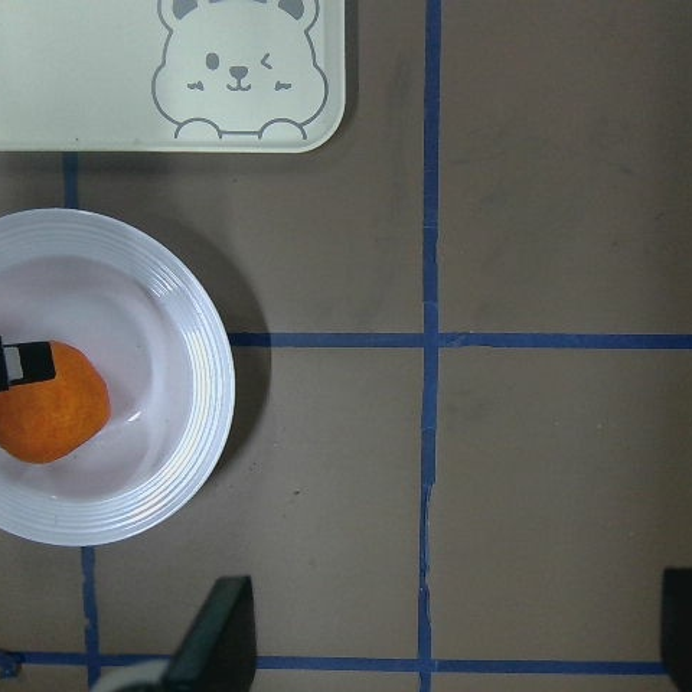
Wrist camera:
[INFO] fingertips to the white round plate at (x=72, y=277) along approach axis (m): 0.285
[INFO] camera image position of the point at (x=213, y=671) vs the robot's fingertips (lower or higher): lower
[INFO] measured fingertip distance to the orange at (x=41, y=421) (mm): 331
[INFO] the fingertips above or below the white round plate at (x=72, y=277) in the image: below
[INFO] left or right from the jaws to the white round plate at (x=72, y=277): left
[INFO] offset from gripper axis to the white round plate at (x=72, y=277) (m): left by 0.230, then up by 0.077
